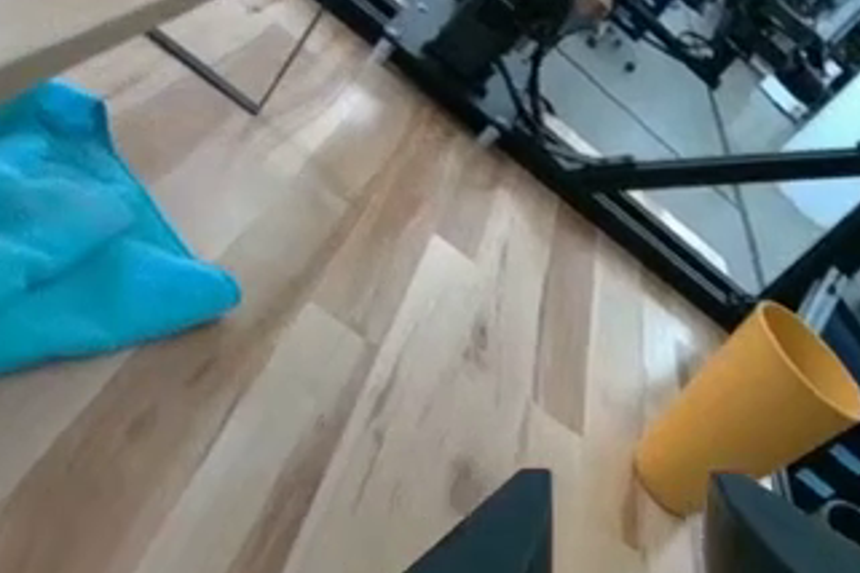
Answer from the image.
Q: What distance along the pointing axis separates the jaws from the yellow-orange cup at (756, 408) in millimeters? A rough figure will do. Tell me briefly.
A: 344 mm forward.
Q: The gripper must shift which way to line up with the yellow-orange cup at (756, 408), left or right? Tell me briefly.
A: Right!
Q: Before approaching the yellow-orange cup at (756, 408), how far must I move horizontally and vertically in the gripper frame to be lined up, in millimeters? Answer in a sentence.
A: It's 95 mm right and 131 mm down in the gripper's frame.
